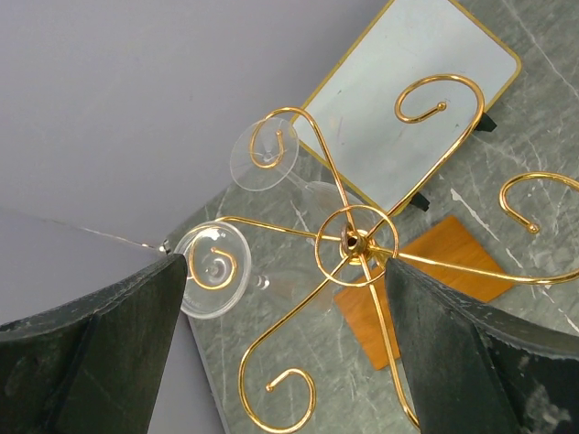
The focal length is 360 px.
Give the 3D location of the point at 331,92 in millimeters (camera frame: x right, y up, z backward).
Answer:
(60, 180, -520)

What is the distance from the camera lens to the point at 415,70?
51.7cm

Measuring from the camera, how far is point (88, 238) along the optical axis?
63.7cm

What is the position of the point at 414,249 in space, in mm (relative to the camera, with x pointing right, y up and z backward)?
(179, -46, -512)

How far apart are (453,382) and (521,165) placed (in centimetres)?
51.2

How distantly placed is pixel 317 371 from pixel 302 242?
0.207 m

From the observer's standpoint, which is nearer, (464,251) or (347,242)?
(347,242)

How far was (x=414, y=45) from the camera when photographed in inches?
20.24

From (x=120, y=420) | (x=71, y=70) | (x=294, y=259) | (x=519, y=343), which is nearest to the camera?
(x=519, y=343)

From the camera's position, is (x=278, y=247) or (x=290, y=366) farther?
(x=278, y=247)

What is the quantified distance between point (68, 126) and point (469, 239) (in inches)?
22.37

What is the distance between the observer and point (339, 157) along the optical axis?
1.726ft

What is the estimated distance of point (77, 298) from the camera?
0.541 metres

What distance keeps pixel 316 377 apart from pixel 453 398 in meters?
0.494

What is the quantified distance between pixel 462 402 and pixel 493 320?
21 mm

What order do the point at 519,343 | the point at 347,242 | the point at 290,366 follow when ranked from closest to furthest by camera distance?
the point at 519,343 → the point at 347,242 → the point at 290,366

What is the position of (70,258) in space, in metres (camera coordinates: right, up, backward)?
(-0.356, -0.068, -0.575)

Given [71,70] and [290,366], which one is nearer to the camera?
[71,70]

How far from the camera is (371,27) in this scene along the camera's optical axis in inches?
20.22

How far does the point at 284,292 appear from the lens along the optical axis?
1.986 ft

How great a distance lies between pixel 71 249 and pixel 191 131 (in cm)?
28.0

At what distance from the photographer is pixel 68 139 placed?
502 millimetres

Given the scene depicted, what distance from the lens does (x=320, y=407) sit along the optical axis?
0.524 m
